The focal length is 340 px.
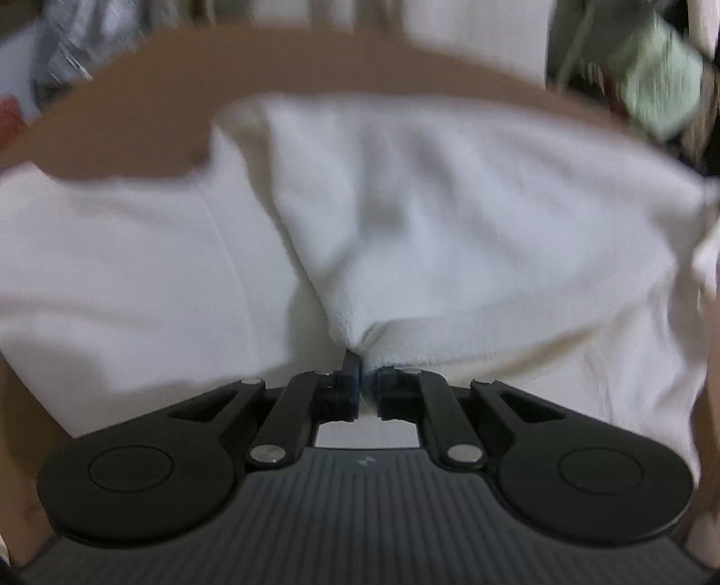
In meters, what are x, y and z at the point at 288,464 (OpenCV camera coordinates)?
(-0.015, 0.036, 0.063)

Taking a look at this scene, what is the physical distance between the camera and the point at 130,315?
0.145 m

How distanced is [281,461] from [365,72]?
0.445 m

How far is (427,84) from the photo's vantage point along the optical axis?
381mm

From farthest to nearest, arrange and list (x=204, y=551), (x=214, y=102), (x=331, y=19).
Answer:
(x=331, y=19)
(x=214, y=102)
(x=204, y=551)

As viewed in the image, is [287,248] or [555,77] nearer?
[287,248]

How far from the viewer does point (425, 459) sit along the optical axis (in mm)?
64

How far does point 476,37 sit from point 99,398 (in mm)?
959

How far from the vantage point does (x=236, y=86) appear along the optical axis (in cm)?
29.5

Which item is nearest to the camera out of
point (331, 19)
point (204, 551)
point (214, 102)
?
point (204, 551)

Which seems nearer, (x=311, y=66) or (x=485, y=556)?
(x=485, y=556)

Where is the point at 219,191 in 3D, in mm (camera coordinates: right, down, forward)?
(-94, -68, 200)

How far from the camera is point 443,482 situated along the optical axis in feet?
0.185

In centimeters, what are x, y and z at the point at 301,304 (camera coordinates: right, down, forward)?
(-3.1, 0.6, 17.0)

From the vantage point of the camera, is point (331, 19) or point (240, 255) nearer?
point (240, 255)

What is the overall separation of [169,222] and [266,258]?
2.86 inches

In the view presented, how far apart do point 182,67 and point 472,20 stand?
700 millimetres

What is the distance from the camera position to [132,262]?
0.533 feet

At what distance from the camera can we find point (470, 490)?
2.10 inches

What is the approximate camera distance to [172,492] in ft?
0.157

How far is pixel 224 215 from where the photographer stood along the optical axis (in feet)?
0.630

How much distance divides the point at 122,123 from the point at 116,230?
0.166m

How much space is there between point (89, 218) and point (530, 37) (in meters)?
0.971
